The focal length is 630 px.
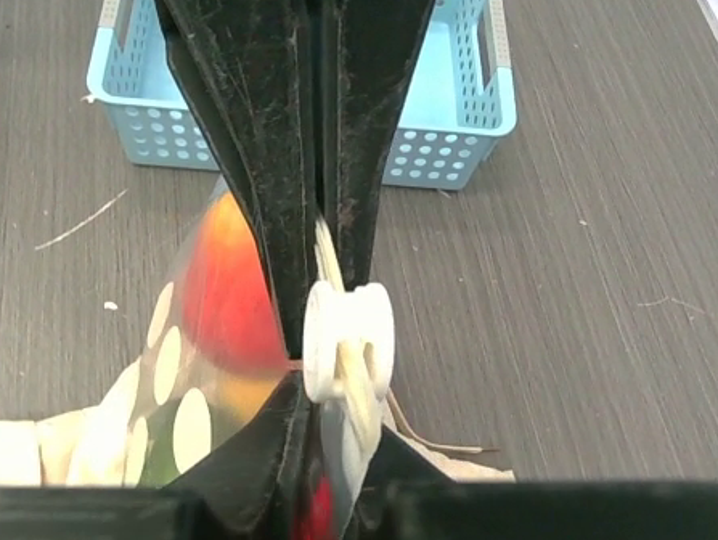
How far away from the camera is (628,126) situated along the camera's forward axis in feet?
1.935

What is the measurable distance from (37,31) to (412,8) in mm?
550

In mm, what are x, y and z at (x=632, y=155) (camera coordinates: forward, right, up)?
(574, 241, 101)

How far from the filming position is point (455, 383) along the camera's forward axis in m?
0.448

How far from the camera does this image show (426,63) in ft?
1.915

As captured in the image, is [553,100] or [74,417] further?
[553,100]

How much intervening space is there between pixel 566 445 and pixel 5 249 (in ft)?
1.383

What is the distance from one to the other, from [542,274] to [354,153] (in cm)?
42.1

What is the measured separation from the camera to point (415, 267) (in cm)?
48.6

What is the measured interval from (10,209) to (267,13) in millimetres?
438

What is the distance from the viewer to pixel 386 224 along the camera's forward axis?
501mm

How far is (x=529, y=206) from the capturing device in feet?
1.740

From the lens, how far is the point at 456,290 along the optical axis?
0.484 metres

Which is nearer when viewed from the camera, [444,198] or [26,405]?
[26,405]

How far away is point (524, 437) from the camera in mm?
437

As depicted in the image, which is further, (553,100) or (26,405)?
(553,100)

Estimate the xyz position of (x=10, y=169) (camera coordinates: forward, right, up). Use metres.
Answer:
(0.471, -0.266, 0.077)
